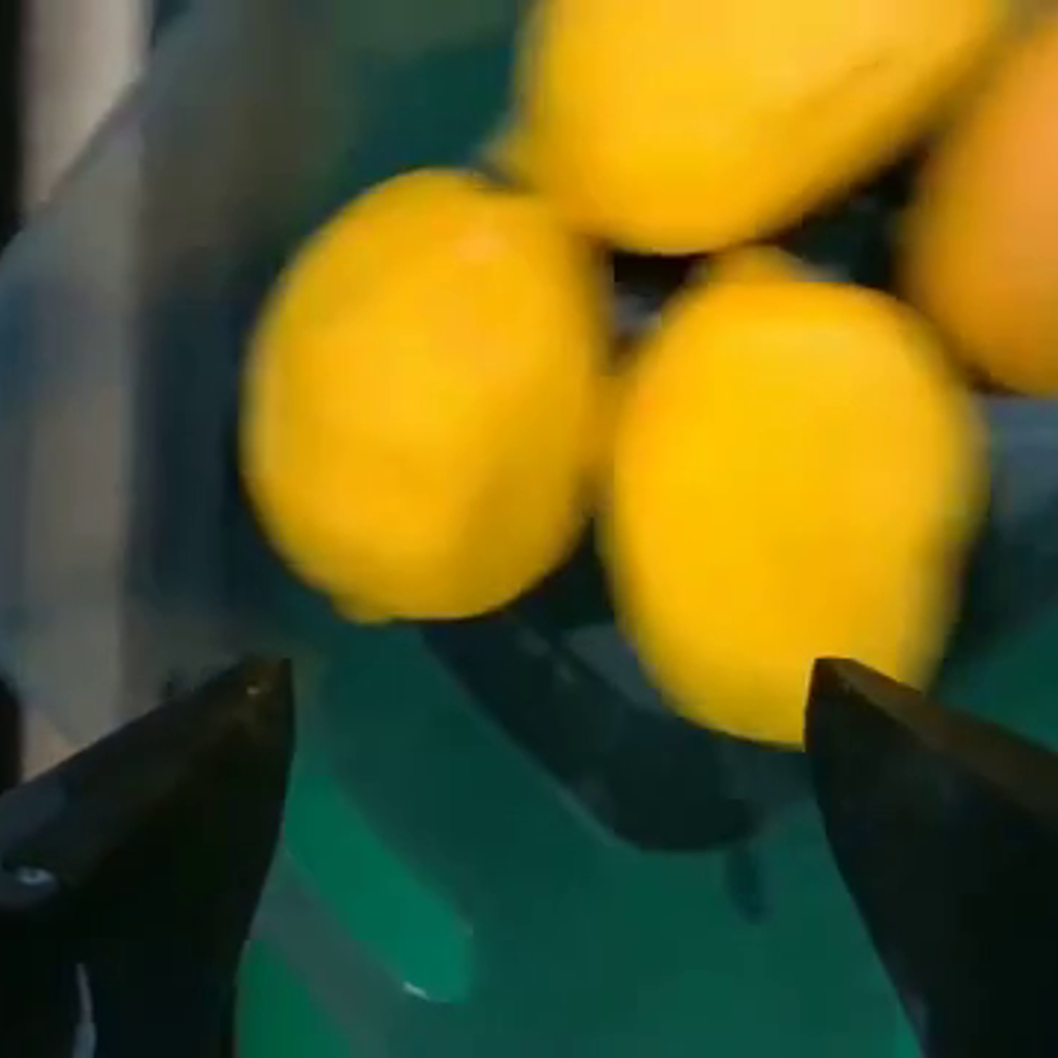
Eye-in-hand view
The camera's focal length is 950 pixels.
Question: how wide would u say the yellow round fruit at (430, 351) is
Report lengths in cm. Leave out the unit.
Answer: 5.4

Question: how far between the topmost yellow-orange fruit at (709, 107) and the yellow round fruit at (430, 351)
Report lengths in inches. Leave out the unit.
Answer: 1.8

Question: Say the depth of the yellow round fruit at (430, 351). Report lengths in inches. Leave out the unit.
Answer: 5.1

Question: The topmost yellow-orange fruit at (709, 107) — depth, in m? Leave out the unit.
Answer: 0.119

